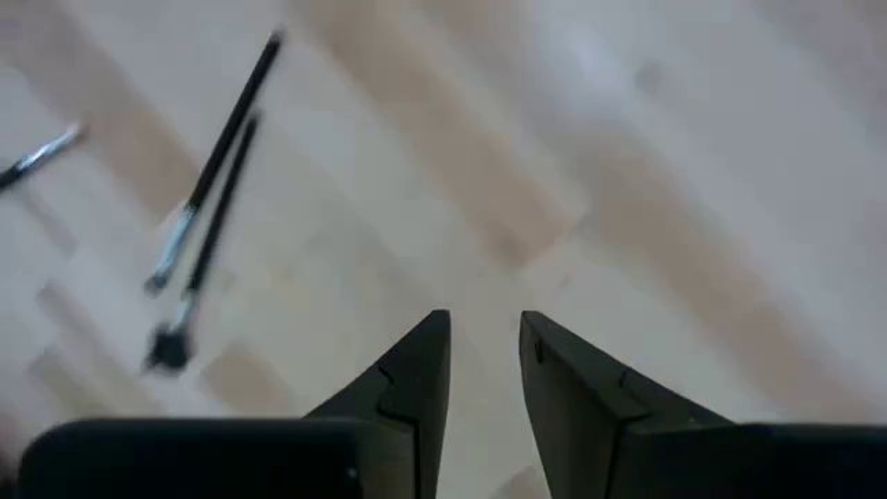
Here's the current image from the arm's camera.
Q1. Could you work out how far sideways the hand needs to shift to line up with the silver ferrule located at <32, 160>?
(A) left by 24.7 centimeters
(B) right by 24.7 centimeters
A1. A

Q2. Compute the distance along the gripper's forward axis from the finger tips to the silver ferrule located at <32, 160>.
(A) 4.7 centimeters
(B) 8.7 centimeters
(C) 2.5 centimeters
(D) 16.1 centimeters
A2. D

